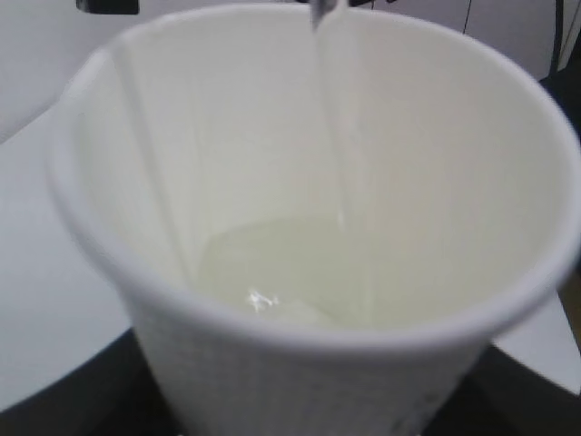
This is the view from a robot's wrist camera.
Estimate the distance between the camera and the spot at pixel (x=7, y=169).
498mm
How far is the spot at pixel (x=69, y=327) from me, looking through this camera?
335mm
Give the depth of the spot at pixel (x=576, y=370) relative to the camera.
300mm
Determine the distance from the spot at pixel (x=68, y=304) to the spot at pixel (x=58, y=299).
11mm
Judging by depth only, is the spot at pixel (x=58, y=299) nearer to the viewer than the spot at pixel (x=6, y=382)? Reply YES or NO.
NO
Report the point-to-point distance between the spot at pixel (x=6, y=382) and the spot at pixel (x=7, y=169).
283mm
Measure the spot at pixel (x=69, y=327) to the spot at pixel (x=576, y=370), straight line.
357mm
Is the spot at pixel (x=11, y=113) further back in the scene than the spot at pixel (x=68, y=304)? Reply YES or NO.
YES
